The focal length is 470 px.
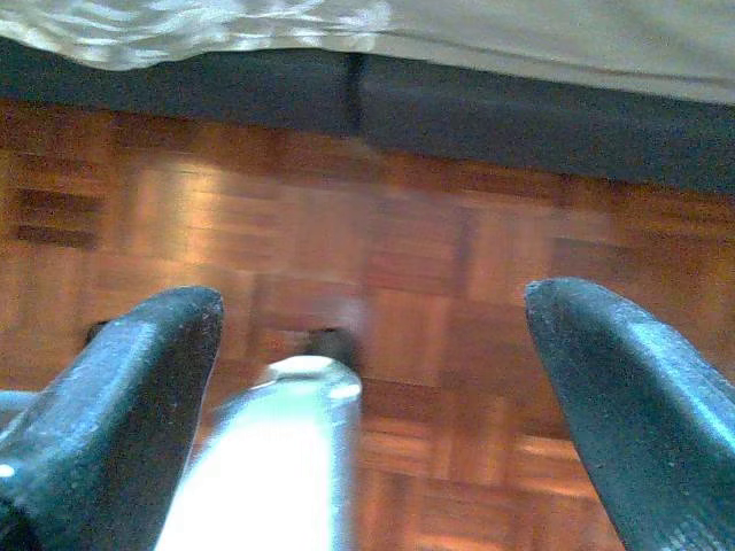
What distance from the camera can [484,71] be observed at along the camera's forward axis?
42.0 cm

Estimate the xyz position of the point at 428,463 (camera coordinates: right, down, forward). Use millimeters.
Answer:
(89, 277, 668)

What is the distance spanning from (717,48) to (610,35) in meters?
0.085

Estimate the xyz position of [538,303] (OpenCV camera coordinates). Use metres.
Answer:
(0.035, 0.007, 0.096)

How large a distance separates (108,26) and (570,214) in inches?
23.49

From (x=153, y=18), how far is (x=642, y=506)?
443 mm

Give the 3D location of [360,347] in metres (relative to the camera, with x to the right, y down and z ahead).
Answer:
(-0.010, 0.110, 0.672)

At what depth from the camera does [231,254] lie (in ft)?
2.212

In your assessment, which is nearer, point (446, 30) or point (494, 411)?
point (446, 30)

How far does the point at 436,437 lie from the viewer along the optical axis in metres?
0.669

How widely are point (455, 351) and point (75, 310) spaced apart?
555 mm

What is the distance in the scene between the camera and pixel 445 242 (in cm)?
67.2

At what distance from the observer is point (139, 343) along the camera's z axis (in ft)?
0.227

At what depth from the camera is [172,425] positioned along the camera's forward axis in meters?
0.075

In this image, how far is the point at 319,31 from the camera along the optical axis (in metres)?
0.409

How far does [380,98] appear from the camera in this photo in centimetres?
44.8

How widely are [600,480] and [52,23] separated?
47.2 centimetres

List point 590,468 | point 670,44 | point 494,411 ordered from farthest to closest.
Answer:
point 494,411, point 670,44, point 590,468

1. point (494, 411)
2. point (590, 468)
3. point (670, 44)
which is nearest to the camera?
point (590, 468)

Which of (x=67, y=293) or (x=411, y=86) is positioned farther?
(x=67, y=293)

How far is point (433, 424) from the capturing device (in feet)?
2.194

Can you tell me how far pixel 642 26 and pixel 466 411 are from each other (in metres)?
0.504

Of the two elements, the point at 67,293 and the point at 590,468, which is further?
the point at 67,293
